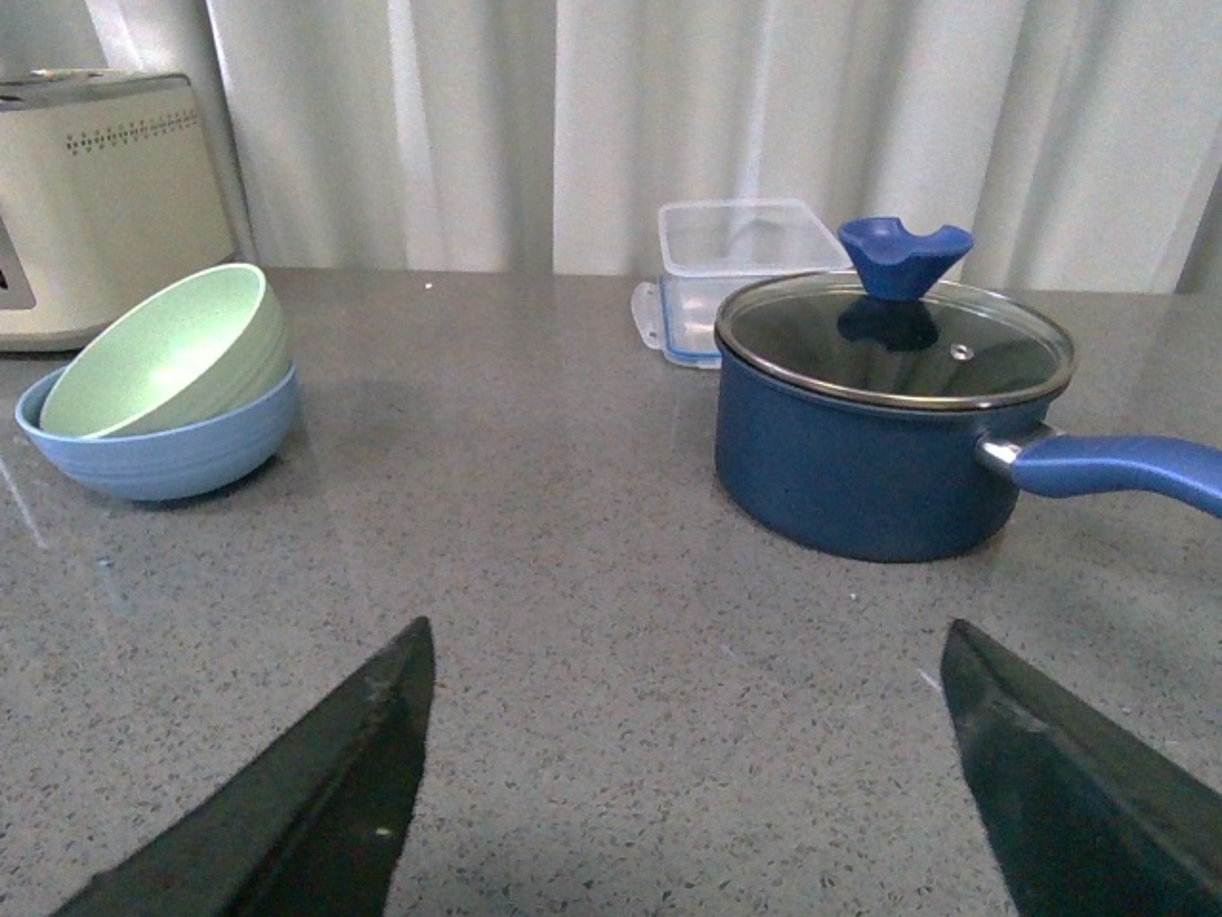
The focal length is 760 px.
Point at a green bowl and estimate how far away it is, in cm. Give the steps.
Location: (121, 390)
Opposite edges: (42, 410), (281, 314)
Apparent span = √((281 − 42)² + (410 − 314)²) = 258 px
Actual span ≈ 13.6 cm
Distance from the camera = focal length × actual span ÷ apparent span = 760 × 13.6 ÷ 258 = 40.1 cm
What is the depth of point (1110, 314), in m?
0.657
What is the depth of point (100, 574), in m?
0.355
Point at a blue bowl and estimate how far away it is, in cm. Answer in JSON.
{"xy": [193, 459], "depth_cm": 37.1}
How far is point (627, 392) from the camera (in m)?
0.519
